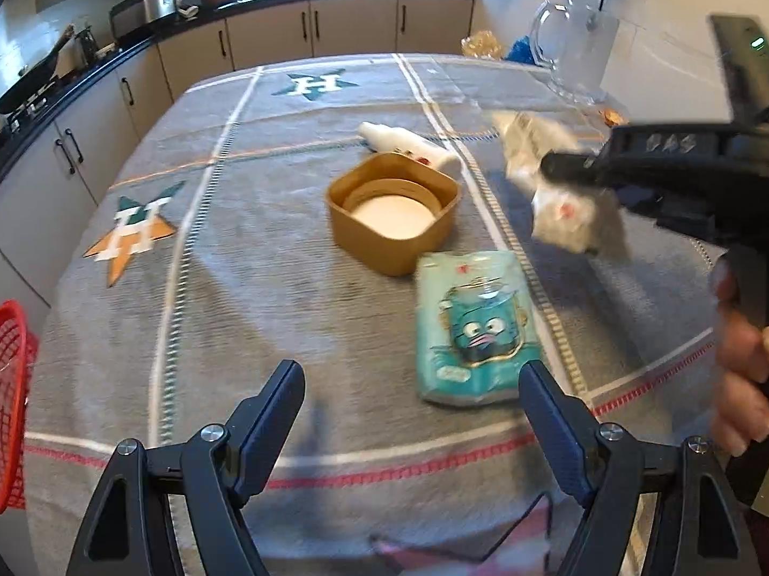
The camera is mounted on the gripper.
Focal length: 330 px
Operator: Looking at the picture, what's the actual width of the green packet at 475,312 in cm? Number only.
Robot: 5
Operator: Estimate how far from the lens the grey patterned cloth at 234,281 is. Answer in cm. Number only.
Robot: 17
